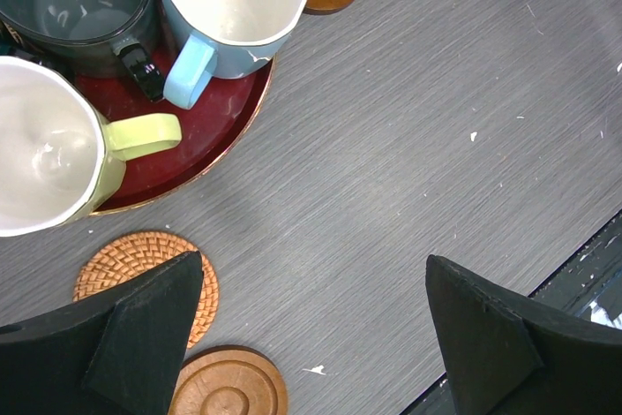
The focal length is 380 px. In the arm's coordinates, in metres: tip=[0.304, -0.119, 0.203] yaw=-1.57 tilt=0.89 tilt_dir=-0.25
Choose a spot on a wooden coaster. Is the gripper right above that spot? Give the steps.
Wooden coaster: pixel (229, 392)
Spot straight below the gripper: (251, 230)
Error right in the image ≈ -0.019 m
Error up in the image ≈ -0.140 m
Image right, in the arm's axes = (cos(yaw), sin(yaw)) = (cos(-1.57), sin(-1.57)) = (0.001, -1.000)
Image up, in the arm's axes = (-sin(yaw), cos(yaw)) = (1.000, 0.001)
Move = error right * image right + error up * image up = -0.019 * (0.001, -1.000) + (-0.140) * (1.000, 0.001) = (-0.140, 0.019) m
New position = tip + move = (0.304, -0.119) + (-0.140, 0.019) = (0.164, -0.100) m
Length of the move = sqrt((-0.140)^2 + 0.019^2) = 0.141 m
Lined up (within 0.02 m)? 0.141 >= 0.02, so no
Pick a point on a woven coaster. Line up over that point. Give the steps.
Woven coaster: pixel (141, 251)
Spot straight below the gripper: (251, 230)
Error right in the image ≈ -0.087 m
Error up in the image ≈ -0.015 m
Image right, in the arm's axes = (cos(yaw), sin(yaw)) = (cos(-1.57), sin(-1.57)) = (0.001, -1.000)
Image up, in the arm's axes = (-sin(yaw), cos(yaw)) = (1.000, 0.001)
Move = error right * image right + error up * image up = -0.087 * (0.001, -1.000) + (-0.015) * (1.000, 0.001) = (-0.015, 0.087) m
New position = tip + move = (0.304, -0.119) + (-0.015, 0.087) = (0.289, -0.032) m
Length of the move = sqrt((-0.015)^2 + 0.087^2) = 0.088 m
Lined up before moving (within 0.02 m)? 0.088 >= 0.02, so no
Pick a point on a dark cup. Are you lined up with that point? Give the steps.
Dark cup: pixel (76, 24)
Spot straight below the gripper: (251, 230)
Error right in the image ≈ -0.129 m
Error up in the image ≈ 0.154 m
Image right, in the arm's axes = (cos(yaw), sin(yaw)) = (cos(-1.57), sin(-1.57)) = (0.001, -1.000)
Image up, in the arm's axes = (-sin(yaw), cos(yaw)) = (1.000, 0.001)
Move = error right * image right + error up * image up = -0.129 * (0.001, -1.000) + 0.154 * (1.000, 0.001) = (0.154, 0.129) m
New position = tip + move = (0.304, -0.119) + (0.154, 0.129) = (0.458, 0.010) m
Length of the move = sqrt(0.154^2 + 0.129^2) = 0.201 m
Lined up (within 0.02 m)? 0.201 >= 0.02, so no
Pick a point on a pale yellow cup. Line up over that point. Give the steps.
Pale yellow cup: pixel (37, 154)
Spot straight below the gripper: (251, 230)
Error right in the image ≈ -0.151 m
Error up in the image ≈ 0.057 m
Image right, in the arm's axes = (cos(yaw), sin(yaw)) = (cos(-1.57), sin(-1.57)) = (0.001, -1.000)
Image up, in the arm's axes = (-sin(yaw), cos(yaw)) = (1.000, 0.001)
Move = error right * image right + error up * image up = -0.151 * (0.001, -1.000) + 0.057 * (1.000, 0.001) = (0.057, 0.151) m
New position = tip + move = (0.304, -0.119) + (0.057, 0.151) = (0.361, 0.032) m
Length of the move = sqrt(0.057^2 + 0.151^2) = 0.161 m
Lined up before moving (within 0.02 m)? 0.161 >= 0.02, so no
